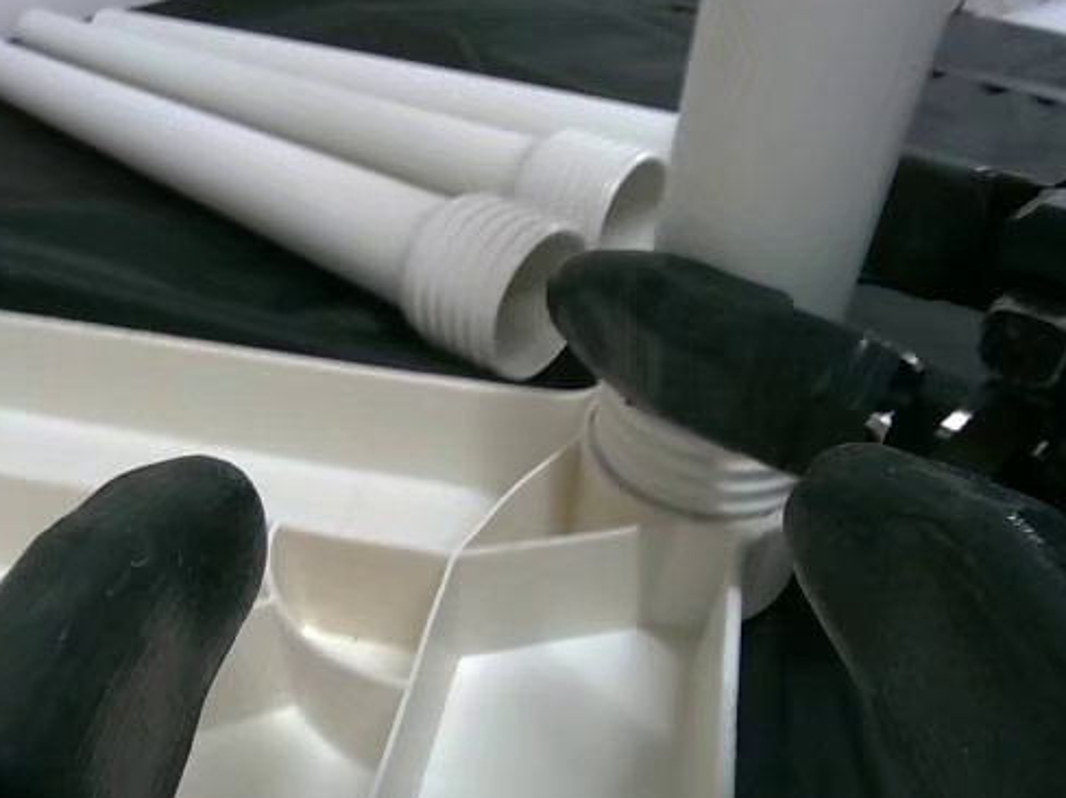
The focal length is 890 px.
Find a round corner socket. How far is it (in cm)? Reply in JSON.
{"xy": [485, 258], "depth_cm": 24.0}
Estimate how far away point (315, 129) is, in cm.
34.8
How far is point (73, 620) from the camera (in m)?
0.063
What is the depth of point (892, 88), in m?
0.129
